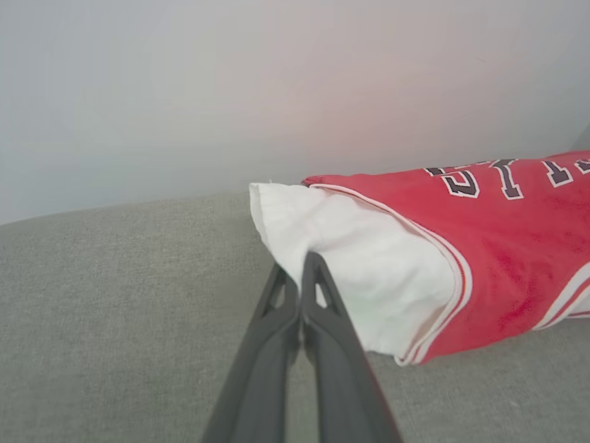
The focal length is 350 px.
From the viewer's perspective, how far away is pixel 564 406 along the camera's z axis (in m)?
0.20

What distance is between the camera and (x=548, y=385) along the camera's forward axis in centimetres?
20.7

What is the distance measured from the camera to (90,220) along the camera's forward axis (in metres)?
0.31

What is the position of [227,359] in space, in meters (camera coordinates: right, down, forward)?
(-0.042, 0.086, 0.220)

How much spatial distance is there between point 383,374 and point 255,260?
0.394 ft

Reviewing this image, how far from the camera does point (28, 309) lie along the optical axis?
0.814ft

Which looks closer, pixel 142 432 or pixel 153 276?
pixel 142 432

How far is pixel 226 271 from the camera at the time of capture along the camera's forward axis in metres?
0.26

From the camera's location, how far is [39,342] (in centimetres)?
23.2

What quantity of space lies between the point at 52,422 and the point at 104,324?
0.06 metres

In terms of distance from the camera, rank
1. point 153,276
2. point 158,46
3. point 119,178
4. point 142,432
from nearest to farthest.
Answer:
point 142,432 < point 153,276 < point 158,46 < point 119,178

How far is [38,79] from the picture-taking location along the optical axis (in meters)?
0.38

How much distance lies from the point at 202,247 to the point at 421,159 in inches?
14.86

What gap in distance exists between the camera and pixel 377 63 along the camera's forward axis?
15.34 inches

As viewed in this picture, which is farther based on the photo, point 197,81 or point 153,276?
point 197,81

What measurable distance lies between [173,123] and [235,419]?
0.44 m

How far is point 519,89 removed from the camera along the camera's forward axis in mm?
429

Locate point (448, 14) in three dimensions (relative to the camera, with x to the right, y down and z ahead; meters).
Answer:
(0.163, -0.219, 0.347)

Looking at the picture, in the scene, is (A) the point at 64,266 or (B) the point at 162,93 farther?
(B) the point at 162,93

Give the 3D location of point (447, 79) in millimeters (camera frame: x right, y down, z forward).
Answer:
(187, -175, 411)

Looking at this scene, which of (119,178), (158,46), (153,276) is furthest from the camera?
(119,178)

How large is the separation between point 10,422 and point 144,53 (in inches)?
13.25

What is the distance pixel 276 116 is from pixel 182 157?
0.485 ft
